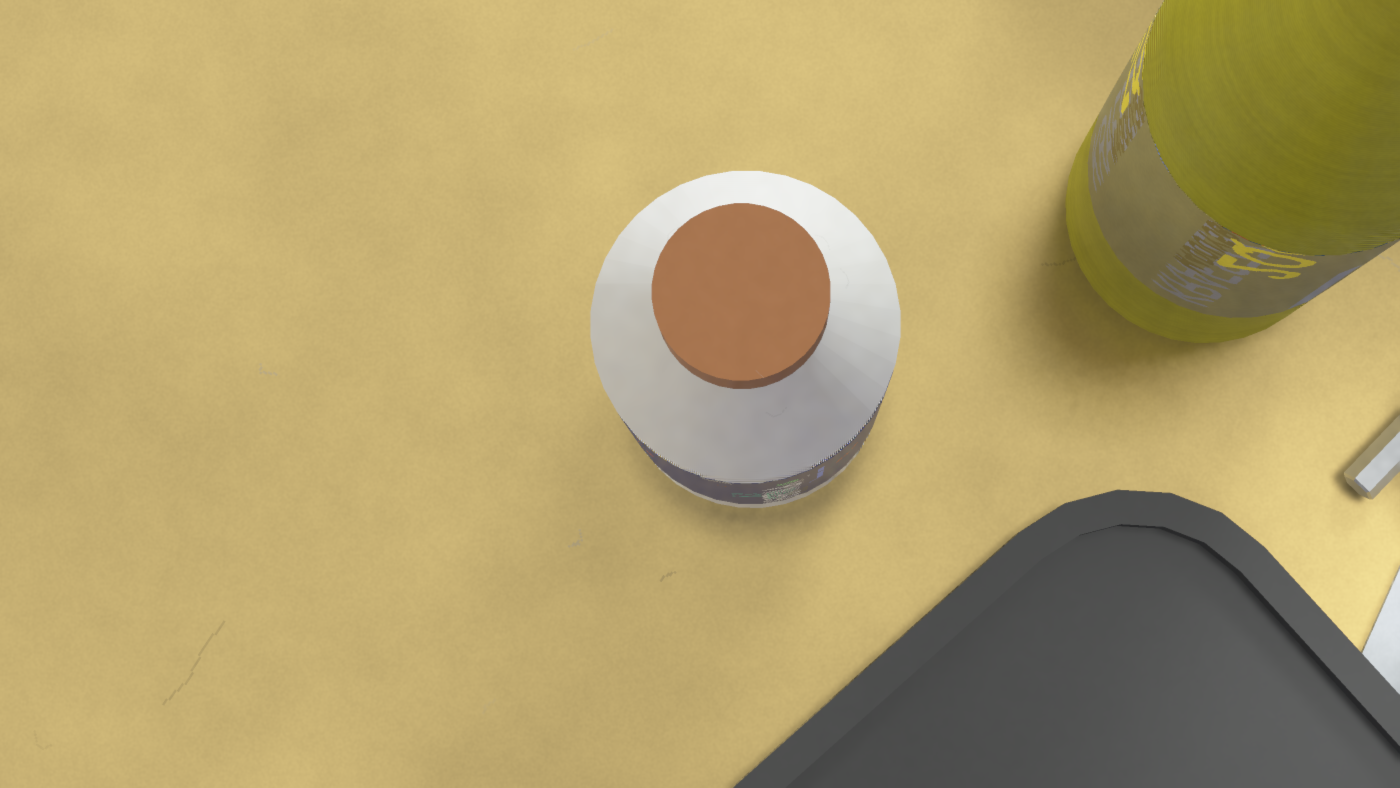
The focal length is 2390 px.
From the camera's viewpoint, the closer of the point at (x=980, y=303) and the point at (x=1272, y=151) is the point at (x=1272, y=151).
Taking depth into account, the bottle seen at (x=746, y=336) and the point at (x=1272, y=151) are 9.0 centimeters apart.
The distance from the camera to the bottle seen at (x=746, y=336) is 39.8 centimeters.
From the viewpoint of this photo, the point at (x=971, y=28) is 53.2 centimeters away.
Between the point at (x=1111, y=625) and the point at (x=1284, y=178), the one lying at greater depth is the point at (x=1111, y=625).
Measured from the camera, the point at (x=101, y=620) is 52.4 centimeters away.
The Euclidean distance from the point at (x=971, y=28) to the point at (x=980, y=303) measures 6.2 centimeters.
